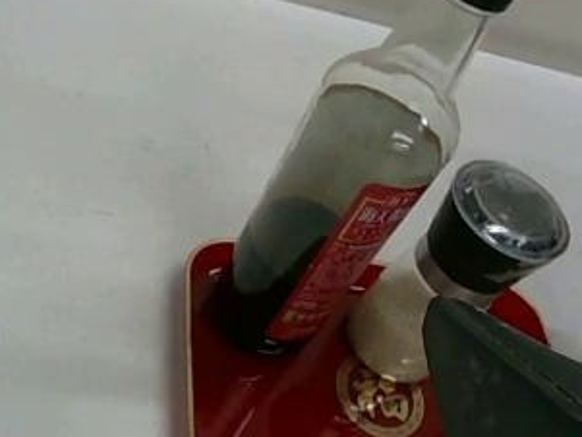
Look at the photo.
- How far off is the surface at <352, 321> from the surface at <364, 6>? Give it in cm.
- The direct distance between the surface at <364, 6> and the surface at <352, 321> works out to 38.8 cm.
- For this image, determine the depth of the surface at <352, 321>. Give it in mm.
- From the lens, the surface at <352, 321> is about 448 mm away.
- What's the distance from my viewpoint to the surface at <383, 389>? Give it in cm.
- From where the picture was taken, the surface at <383, 389> is about 44.0 cm away.
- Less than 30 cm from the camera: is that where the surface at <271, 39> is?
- no
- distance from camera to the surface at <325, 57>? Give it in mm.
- From the lens, the surface at <325, 57> is about 641 mm away.
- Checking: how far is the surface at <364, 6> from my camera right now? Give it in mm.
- The surface at <364, 6> is at a depth of 731 mm.
